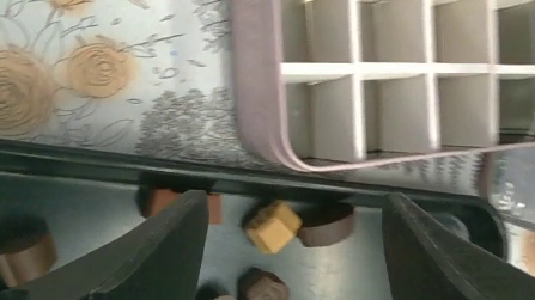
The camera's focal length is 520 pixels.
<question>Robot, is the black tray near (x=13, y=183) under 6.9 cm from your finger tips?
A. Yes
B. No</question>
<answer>B</answer>
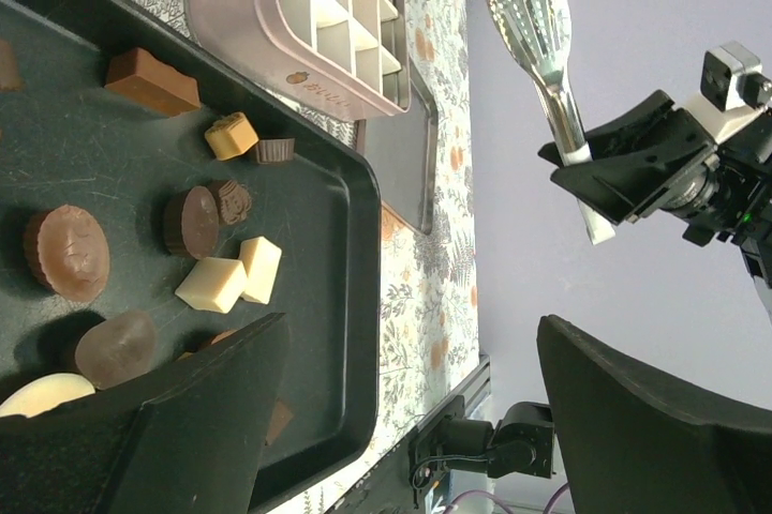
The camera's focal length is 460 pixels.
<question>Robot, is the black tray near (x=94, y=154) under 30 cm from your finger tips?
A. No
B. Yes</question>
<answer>B</answer>
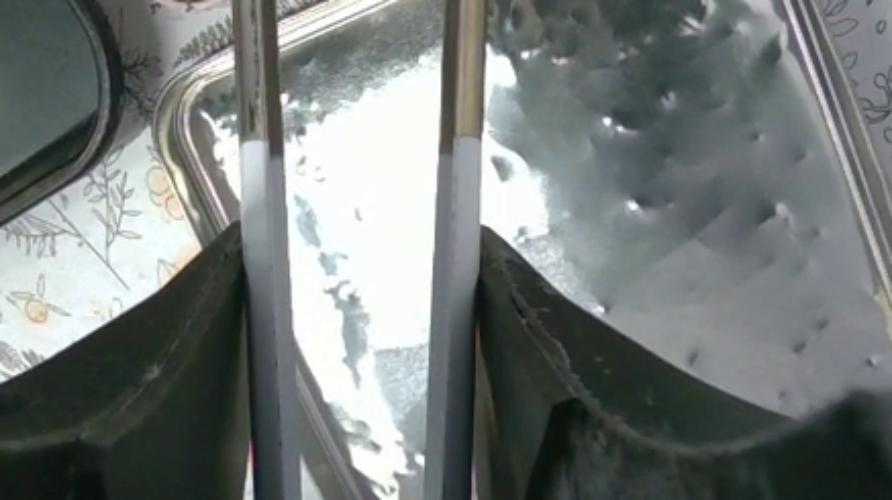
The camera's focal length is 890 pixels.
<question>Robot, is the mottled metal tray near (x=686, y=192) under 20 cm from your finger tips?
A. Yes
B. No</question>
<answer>A</answer>
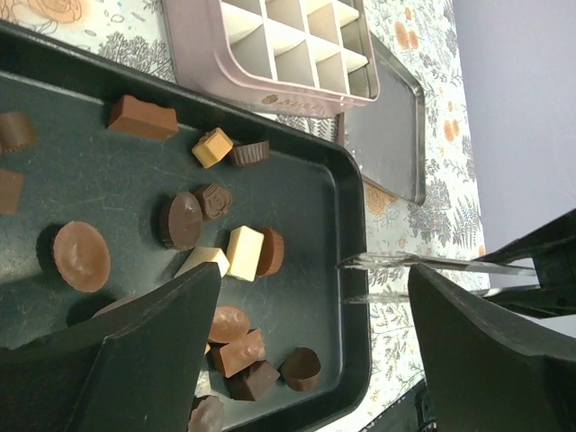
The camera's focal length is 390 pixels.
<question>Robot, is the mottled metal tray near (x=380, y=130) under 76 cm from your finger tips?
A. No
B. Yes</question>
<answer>B</answer>
